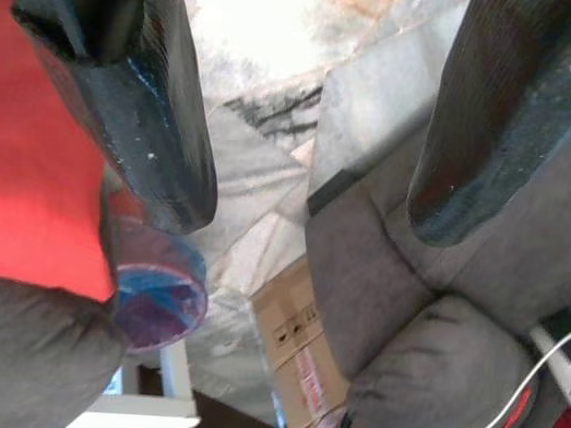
> Would pixel 296,252 be more than 2000 mm from the camera in this shot?
No
> what is distance of pixel 277,206 to the camera
1063 mm
> Of the two, pixel 112,155 and pixel 333,285, which one is farther back?
Pixel 333,285
> What's the length of the vector from pixel 333,285 to pixel 296,252?
333 mm
> Distance of pixel 552,310 from the lens?
856 mm
> In terms of distance from the camera, by what margin does pixel 297,297 exceed pixel 450,343?
475 mm
